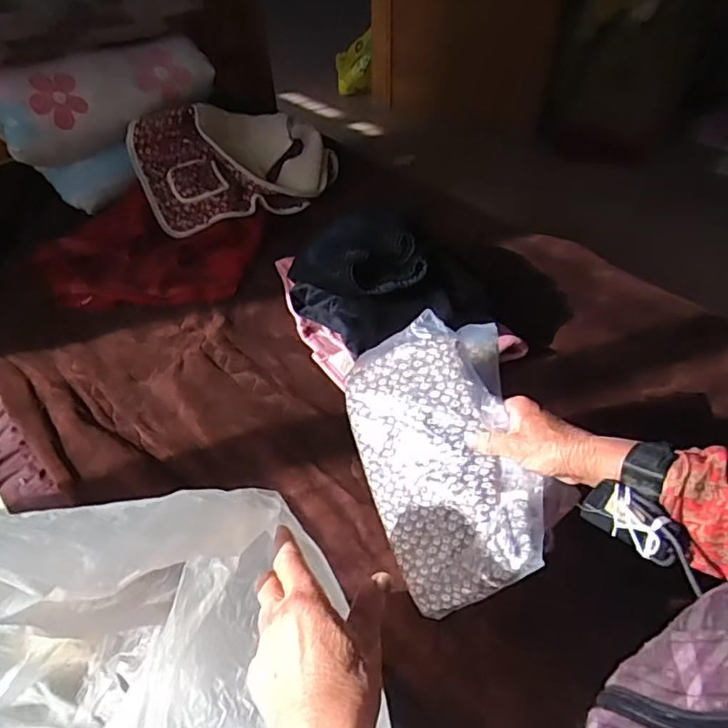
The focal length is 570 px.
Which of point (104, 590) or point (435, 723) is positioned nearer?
point (104, 590)

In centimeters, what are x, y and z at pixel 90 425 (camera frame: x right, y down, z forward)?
(-52.1, 11.6, 108.6)

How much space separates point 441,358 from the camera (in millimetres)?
617

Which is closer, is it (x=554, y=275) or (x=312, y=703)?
(x=312, y=703)

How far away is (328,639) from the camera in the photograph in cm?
36.9

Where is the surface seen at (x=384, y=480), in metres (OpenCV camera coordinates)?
(0.023, 0.134, 0.669)

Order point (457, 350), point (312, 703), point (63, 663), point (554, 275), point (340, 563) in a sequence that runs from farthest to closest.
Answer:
point (554, 275) > point (340, 563) > point (63, 663) > point (457, 350) > point (312, 703)

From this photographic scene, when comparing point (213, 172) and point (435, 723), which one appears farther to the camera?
point (213, 172)

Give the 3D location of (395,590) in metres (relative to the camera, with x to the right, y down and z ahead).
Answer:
(0.044, 0.324, 0.837)

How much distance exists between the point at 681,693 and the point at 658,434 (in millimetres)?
826

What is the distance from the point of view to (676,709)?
29.6 cm

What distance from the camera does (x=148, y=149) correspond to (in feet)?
5.033

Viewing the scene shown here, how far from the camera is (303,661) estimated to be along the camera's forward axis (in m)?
0.361

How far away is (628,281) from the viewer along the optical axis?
1.263 m

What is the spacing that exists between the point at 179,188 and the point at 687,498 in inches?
56.30

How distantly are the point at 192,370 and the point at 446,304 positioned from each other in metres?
0.537

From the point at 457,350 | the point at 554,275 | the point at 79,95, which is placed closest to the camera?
the point at 457,350

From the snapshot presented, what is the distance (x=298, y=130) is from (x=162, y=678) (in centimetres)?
145.3

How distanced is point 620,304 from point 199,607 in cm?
102.0

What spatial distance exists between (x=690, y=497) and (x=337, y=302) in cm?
68.6

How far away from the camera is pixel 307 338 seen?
3.941ft

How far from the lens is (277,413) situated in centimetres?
107.4

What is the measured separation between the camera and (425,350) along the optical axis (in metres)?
0.631
